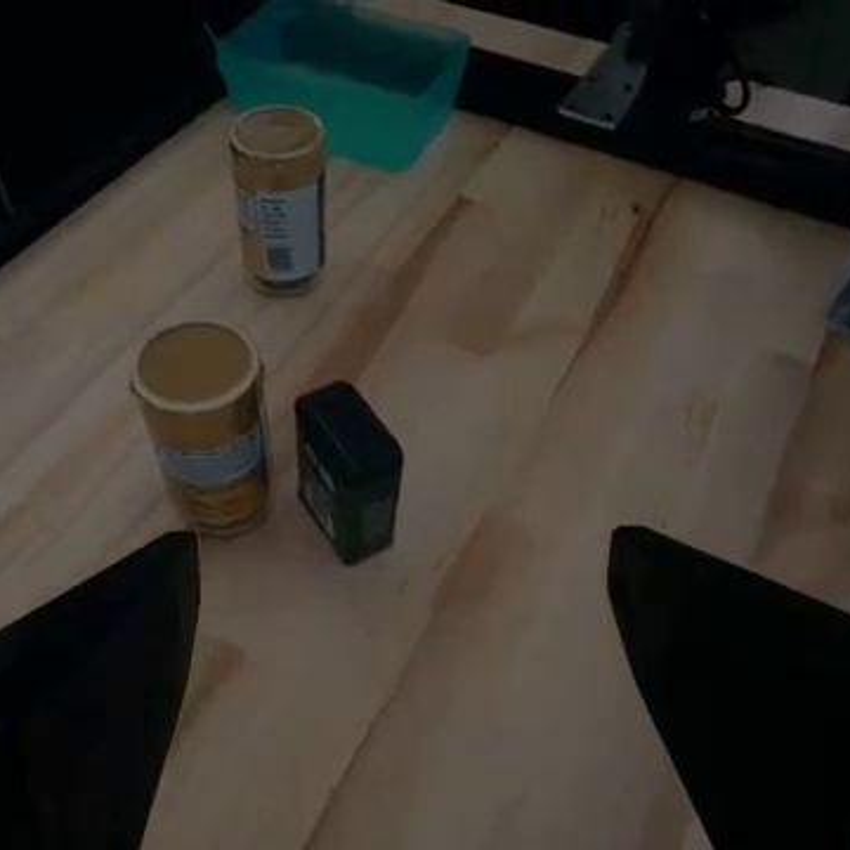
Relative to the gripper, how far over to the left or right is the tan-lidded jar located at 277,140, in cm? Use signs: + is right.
-4.8
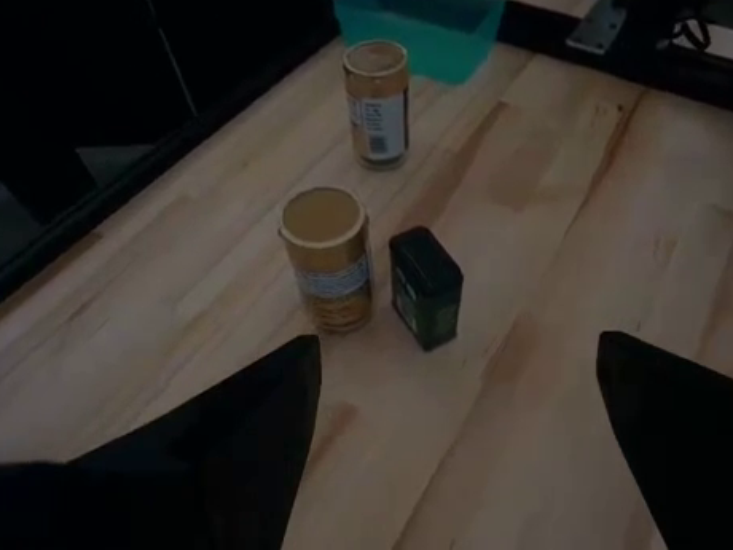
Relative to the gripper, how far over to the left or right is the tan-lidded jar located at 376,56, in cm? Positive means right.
-4.6
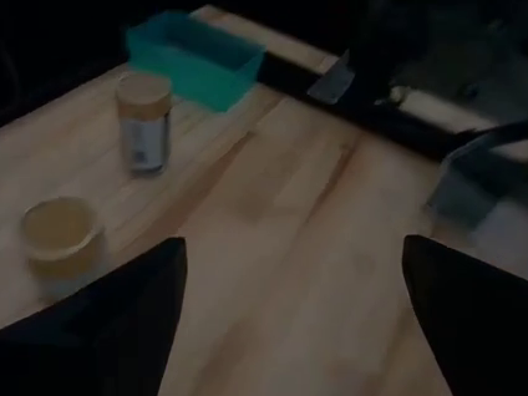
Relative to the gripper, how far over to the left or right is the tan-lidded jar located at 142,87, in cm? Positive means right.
-13.8
